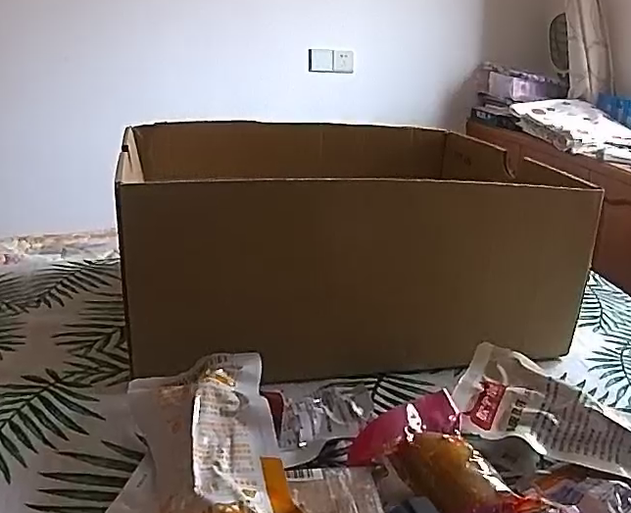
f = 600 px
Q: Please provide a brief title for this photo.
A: Open Box Behind Packaged Items
Q: farther from camera: the cardboard box at pixel [356, 259] or the surface at [605, 362]?
A: the surface at [605, 362]
Q: what's the real distance the cardboard box at pixel [356, 259] to the surface at [48, 500]
A: about 203 mm
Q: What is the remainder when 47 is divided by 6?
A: Five
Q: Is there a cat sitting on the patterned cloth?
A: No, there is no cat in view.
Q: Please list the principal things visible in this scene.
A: The scene shows an open cardboard box, several plastic packets, a leaf-patterned cloth, a wall plate, and a wooden cabinet with items stacked on it.
